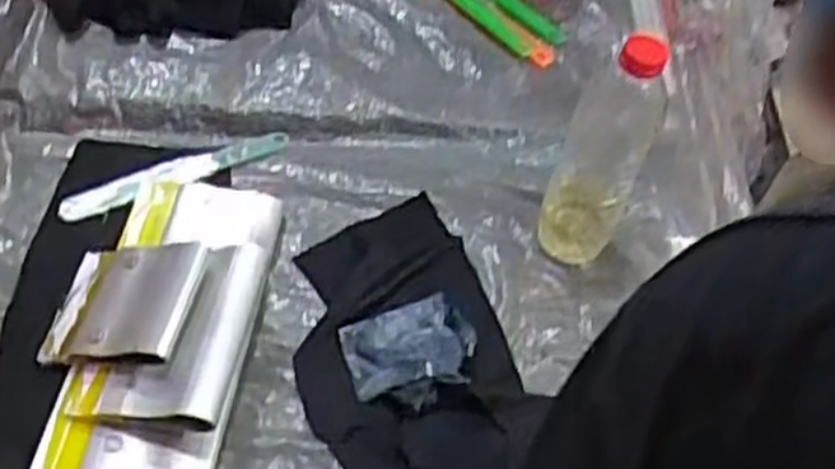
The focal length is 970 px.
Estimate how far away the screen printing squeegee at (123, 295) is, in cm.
74.3
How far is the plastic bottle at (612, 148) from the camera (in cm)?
75.2
